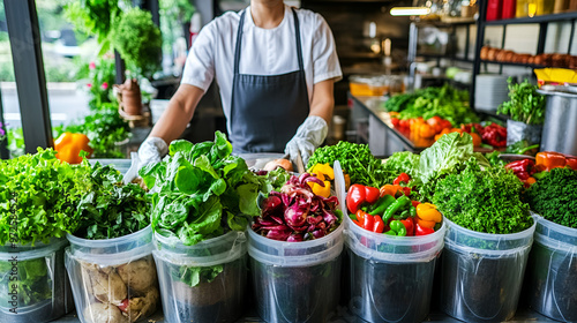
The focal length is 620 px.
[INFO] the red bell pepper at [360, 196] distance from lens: 4.3 feet
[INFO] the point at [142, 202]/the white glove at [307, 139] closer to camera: the point at [142, 202]
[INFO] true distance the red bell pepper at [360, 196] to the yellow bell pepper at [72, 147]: 3.6 feet
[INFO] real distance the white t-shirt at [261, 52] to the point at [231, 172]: 3.5 feet
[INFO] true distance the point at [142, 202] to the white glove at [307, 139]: 2.3 feet
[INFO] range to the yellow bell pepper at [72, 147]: 6.5 feet
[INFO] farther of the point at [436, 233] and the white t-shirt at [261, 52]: the white t-shirt at [261, 52]
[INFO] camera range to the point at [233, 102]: 7.4 feet
